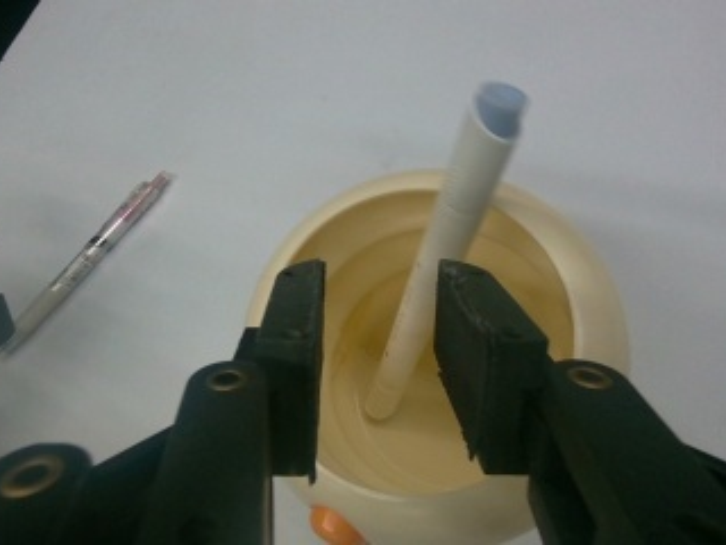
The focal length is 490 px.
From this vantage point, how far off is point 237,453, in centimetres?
5.6 centimetres

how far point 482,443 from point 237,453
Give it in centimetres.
4.1 centimetres

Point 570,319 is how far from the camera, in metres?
0.114 metres

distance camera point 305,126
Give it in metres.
0.285 metres

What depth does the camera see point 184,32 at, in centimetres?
34.7 centimetres

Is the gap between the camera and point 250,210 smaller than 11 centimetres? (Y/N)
N

